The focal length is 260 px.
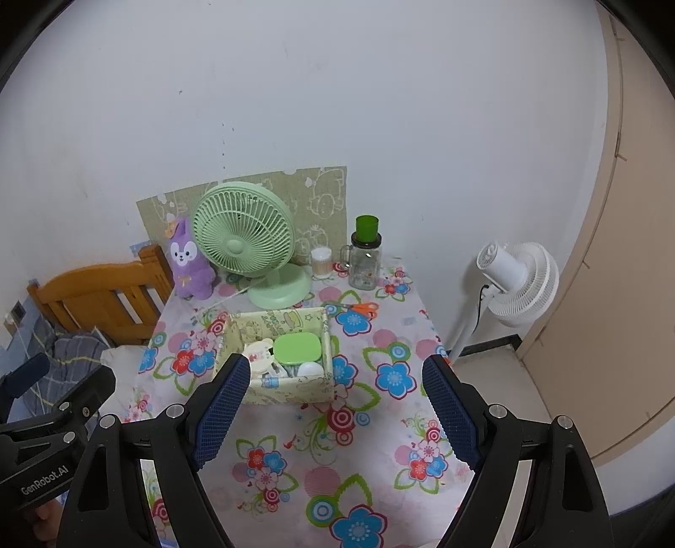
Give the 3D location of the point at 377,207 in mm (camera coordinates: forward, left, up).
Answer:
(677, -113, 222)

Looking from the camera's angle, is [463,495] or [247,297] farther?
[247,297]

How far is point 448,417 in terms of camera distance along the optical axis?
8.5 centimetres

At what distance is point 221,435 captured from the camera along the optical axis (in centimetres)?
7.6

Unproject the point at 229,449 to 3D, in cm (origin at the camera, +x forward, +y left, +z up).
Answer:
(36.3, 18.5, -28.2)

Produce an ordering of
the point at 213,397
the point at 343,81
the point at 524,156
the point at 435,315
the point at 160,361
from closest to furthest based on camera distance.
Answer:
the point at 213,397
the point at 343,81
the point at 160,361
the point at 524,156
the point at 435,315

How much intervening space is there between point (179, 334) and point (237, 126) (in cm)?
52.5

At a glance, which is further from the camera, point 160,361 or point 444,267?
point 444,267

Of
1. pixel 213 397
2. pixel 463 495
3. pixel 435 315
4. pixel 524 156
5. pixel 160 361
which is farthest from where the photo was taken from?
pixel 435 315

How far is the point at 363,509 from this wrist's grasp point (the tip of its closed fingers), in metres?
0.343

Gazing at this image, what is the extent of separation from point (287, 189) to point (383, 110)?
1.024 feet

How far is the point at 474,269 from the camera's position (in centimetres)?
86.7

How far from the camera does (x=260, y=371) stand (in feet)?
1.470

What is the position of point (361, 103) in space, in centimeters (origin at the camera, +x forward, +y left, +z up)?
(48.7, -5.9, 42.8)

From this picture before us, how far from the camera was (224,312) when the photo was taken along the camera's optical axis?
2.030 ft

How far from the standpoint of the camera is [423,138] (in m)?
0.553

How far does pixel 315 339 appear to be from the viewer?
1.625 ft

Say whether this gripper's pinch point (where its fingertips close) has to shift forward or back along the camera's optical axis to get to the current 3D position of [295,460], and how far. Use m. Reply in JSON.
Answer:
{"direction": "forward", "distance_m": 0.228}

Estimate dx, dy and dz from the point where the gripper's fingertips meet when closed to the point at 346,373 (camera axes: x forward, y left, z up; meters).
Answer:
(0.357, -0.019, -0.128)

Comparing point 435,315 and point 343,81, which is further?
point 435,315

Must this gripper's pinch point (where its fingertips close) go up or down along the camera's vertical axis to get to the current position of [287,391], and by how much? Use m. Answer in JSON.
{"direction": "down", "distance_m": 0.128}

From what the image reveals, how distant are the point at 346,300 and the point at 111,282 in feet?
2.637

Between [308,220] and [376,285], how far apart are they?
250 mm

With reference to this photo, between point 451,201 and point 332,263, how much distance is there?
1.309ft

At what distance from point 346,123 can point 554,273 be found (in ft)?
2.316

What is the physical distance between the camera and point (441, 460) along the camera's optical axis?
33.9 centimetres

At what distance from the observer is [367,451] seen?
14.44 inches
